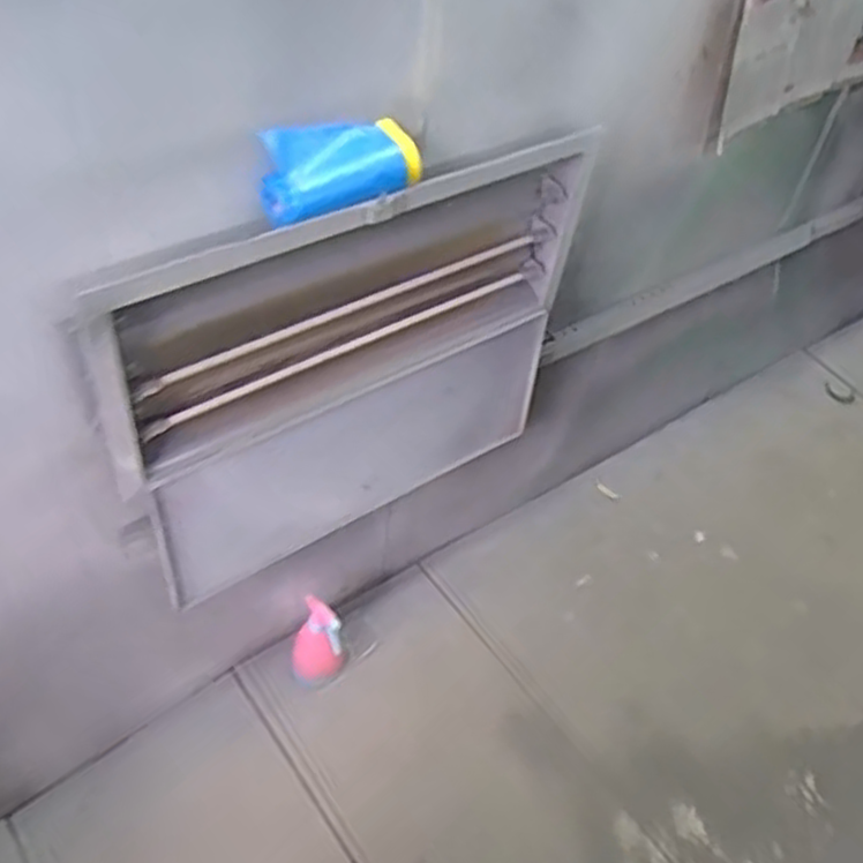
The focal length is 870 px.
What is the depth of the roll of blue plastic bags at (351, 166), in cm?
91.8
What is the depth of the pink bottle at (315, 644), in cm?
142.7
